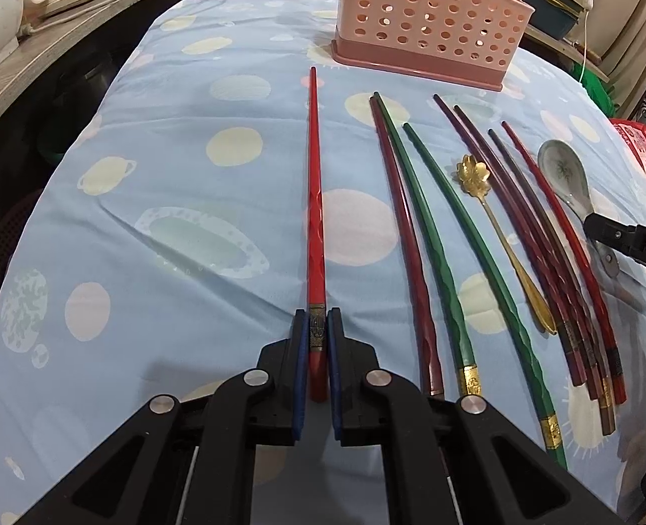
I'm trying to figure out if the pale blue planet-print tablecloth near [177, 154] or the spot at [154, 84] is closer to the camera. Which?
The pale blue planet-print tablecloth near [177, 154].
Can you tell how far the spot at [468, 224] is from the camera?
It's roughly 15.6 cm from the lens.
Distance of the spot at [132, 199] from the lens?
About 14.7 cm from the camera.
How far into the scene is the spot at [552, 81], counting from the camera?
31.2 cm or so.
